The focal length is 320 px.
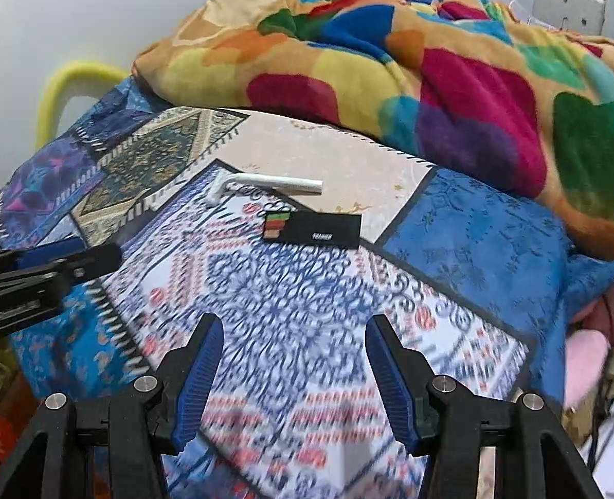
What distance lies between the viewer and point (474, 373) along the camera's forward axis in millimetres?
161

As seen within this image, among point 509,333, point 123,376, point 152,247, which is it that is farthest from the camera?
point 152,247

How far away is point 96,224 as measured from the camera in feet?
0.99

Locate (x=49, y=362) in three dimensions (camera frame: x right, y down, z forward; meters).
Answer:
(-0.257, 0.116, 0.226)

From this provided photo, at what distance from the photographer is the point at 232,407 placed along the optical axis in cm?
17.5

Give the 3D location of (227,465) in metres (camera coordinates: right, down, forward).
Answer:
(-0.046, 0.129, 0.153)

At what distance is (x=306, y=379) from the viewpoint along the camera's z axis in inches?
7.04

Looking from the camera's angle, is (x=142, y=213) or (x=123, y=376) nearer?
(x=123, y=376)

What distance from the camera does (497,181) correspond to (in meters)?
0.26

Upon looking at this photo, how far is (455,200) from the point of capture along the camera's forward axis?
0.766 feet

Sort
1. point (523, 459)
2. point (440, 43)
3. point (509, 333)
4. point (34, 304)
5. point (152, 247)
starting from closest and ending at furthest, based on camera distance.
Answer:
point (523, 459) → point (34, 304) → point (509, 333) → point (152, 247) → point (440, 43)

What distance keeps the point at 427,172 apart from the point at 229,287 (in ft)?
0.61

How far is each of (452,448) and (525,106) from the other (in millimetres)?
330

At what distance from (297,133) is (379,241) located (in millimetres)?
158

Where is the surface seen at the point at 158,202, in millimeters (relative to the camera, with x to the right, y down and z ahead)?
(-149, -47, 293)

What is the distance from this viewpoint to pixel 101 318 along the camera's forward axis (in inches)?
8.92

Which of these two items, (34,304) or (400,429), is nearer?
(400,429)

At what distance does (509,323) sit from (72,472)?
226 mm

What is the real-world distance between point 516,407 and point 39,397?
43.5 centimetres

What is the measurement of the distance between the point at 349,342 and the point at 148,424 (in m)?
0.14

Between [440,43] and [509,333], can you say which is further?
[440,43]

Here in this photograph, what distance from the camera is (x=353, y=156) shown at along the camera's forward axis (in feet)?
0.92

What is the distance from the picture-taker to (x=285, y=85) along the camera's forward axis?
36.3cm
